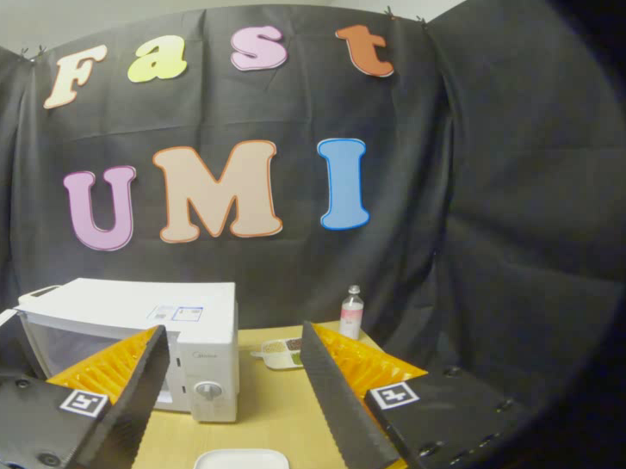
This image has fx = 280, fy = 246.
the spot at x=64, y=365 or the spot at x=152, y=101 nearer to camera
=> the spot at x=64, y=365
Give the depth of the spot at x=273, y=171 relative to the camera. Give it in mm. Roughly is fine.
=> about 777 mm
I want to know how far the spot at x=94, y=371 is from the camera. Give it in mm. Roughly is fine.
=> about 72 mm
How much distance lies between the spot at x=412, y=335 and the spot at x=273, y=171, point to point? Give it in mm. Roughly is fine.
=> about 887 mm
Estimate how far from the lens the spot at x=412, y=335 is. Give it in mm. Roughly is fine.
=> about 1004 mm
